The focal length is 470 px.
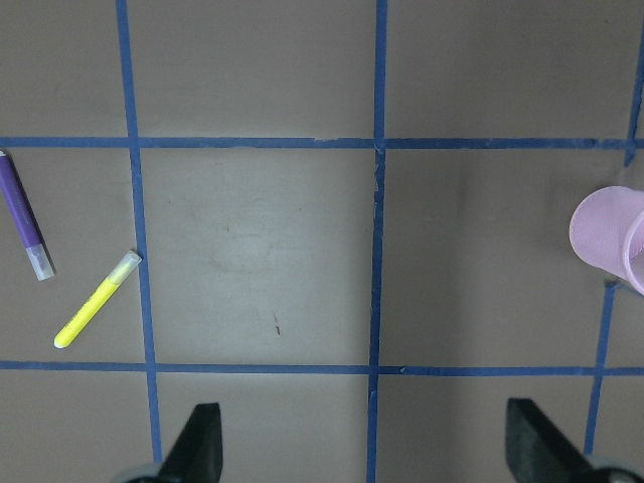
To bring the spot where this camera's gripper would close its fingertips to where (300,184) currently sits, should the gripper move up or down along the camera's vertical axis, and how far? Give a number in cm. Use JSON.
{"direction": "up", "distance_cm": 11.6}

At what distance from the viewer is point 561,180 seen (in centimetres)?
45.7

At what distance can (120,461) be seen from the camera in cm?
53.4

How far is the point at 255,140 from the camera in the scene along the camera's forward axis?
17.93 inches

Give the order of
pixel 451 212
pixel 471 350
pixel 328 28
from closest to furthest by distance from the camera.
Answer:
pixel 328 28, pixel 451 212, pixel 471 350

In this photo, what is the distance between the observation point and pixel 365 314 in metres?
0.491

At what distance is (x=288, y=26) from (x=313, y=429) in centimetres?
41.8

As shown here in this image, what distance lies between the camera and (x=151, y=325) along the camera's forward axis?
1.634 ft

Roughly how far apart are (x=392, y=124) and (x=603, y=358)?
334mm

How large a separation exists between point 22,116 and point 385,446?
0.511 m

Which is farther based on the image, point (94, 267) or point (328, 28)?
point (94, 267)

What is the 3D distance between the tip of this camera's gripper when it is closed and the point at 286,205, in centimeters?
32.6

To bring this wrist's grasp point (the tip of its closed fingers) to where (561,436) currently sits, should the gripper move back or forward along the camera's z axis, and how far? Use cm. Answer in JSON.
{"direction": "back", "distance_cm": 3.9}

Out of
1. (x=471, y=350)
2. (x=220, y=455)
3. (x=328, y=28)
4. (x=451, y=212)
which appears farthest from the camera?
(x=471, y=350)

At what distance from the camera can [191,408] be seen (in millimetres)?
518

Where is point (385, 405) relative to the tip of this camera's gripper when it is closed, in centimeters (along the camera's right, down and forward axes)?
(5.5, 12.0, 35.2)

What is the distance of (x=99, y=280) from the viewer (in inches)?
19.22

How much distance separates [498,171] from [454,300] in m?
0.137

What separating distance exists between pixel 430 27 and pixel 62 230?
413 mm

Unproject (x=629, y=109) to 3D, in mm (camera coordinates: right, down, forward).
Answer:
(290, -128, 442)

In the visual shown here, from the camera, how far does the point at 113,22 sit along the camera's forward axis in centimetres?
43.5

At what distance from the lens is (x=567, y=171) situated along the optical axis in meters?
0.455

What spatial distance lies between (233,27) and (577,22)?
0.316m

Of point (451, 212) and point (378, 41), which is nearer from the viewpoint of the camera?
point (378, 41)

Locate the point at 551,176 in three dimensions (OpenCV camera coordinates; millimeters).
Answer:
(222, -65, 456)

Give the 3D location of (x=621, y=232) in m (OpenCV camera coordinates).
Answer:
(0.243, -0.009, 0.382)
